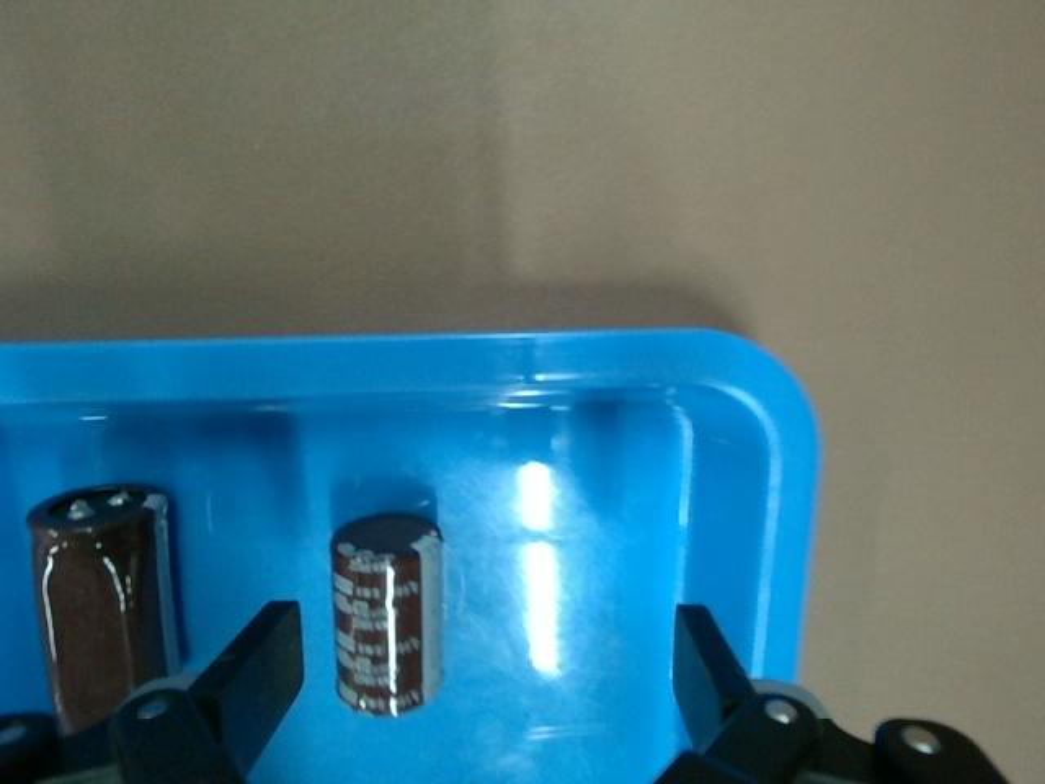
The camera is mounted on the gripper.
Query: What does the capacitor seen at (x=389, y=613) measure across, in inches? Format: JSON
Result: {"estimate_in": 1}
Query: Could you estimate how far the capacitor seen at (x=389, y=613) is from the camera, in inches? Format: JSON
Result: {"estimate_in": 6}
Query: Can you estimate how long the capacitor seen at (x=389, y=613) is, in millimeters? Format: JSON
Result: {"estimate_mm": 54}
